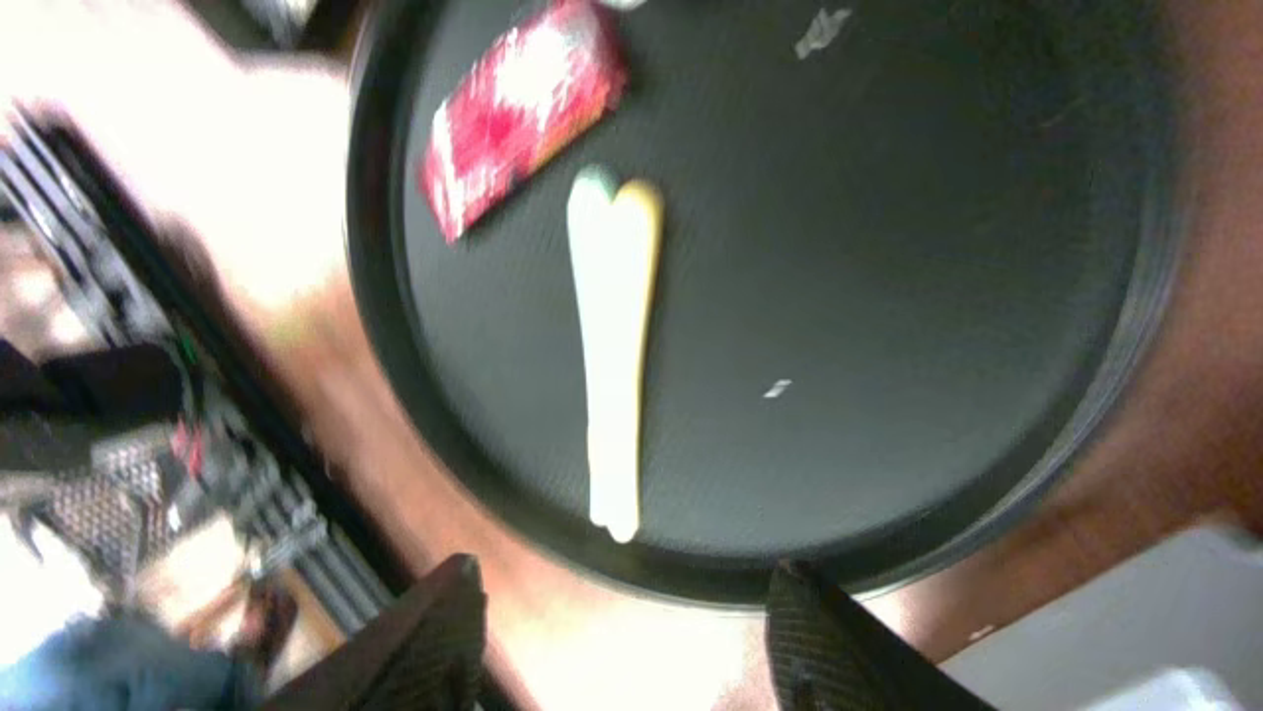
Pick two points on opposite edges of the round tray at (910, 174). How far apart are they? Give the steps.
Real size: about 36.8 cm
Edges: (358, 302), (1163, 302)
Size in the image = 1163 - 358 = 805 px
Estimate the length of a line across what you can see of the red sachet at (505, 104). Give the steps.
Real size: about 5.5 cm
Edges: (475, 68), (550, 157)
Size in the image = sqrt((550 - 475)^2 + (157 - 68)^2) = 116 px
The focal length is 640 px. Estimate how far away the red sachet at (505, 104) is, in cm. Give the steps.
Distance = focal length * real size / size in the image = 640 * 5.5 / 116 = 30.3 cm
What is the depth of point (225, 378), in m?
0.407
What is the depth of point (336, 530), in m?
0.408
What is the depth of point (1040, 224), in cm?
24.9
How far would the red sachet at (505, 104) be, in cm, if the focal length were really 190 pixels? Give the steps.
Distance = focal length * real size / size in the image = 190 * 5.5 / 116 = 9.0 cm
